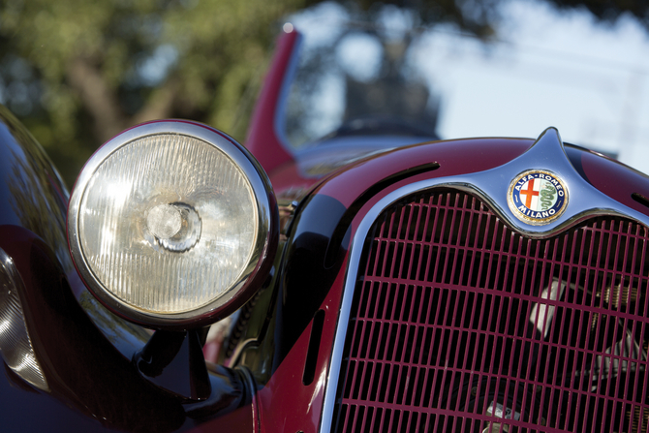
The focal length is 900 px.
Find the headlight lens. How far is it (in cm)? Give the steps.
Position in the image: (169, 220)
Opposite edges: (81, 274), (258, 168)
Apparent span = √((258 - 81)² + (274 - 168)²) = 206 px
True span ≈ 21.7 cm
Depth = focal length · true span / apparent span = 900 · 21.7 / 206 = 94.8 cm
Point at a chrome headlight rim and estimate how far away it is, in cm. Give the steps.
Position in the image: (259, 246)
Opposite edges: (78, 176), (268, 269)
Apparent span = √((268 - 78)² + (269 - 176)²) = 212 px
True span ≈ 22.2 cm
Depth = focal length · true span / apparent span = 900 · 22.2 / 212 = 94.2 cm
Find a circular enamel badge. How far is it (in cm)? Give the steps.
Position in the image: (537, 197)
Opposite edges: (508, 195), (567, 199)
Apparent span = √((567 - 508)² + (199 - 195)²) = 59 px
True span ≈ 6.4 cm
Depth = focal length · true span / apparent span = 900 · 6.4 / 59 = 97.6 cm
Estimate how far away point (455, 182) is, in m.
0.989
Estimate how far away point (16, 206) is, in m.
1.004
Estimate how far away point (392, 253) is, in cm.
99.0
